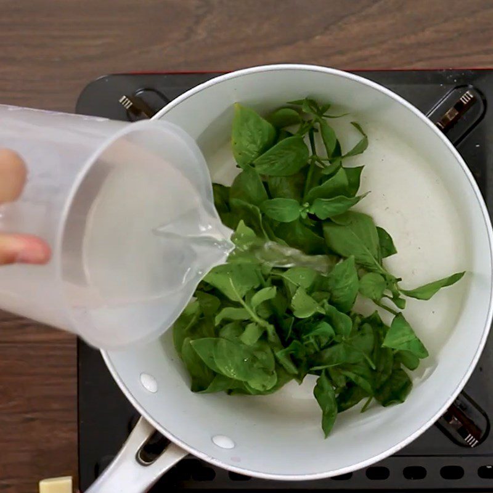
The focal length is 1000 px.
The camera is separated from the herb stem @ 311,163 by 567 mm.
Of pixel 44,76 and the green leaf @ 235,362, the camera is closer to the green leaf @ 235,362.
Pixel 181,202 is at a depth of 533 mm.
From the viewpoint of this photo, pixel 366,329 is 548 mm away.
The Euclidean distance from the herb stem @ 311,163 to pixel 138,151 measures 113 mm.
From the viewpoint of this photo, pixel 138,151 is 499 mm away.
